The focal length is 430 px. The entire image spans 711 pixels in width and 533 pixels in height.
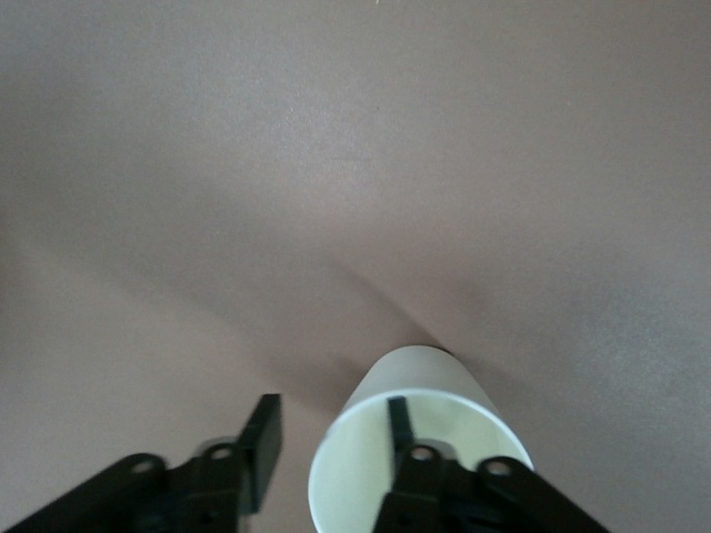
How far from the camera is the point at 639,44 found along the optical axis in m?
0.188

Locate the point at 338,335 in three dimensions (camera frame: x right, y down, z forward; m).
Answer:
(-0.011, 0.034, 0.225)

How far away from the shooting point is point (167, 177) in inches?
8.84

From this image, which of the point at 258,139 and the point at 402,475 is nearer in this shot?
the point at 402,475

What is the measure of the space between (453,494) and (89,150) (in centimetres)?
23.9

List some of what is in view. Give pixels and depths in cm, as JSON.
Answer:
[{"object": "cup", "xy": [458, 423], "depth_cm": 22.9}]

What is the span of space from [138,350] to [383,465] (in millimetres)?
150

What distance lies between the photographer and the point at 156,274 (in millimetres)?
234

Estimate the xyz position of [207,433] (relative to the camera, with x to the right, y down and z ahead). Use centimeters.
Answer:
(-8.6, 9.3, 24.4)

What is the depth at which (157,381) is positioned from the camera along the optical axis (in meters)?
0.243

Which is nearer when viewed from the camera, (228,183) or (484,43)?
(484,43)

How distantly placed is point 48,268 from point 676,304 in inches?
12.94

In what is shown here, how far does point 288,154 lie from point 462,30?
10.0 centimetres

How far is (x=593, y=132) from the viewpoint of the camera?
0.642 ft

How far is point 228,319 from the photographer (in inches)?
9.13

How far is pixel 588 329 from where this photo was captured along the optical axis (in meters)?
0.209

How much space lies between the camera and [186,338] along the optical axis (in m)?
0.237

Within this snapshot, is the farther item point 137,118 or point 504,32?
point 137,118
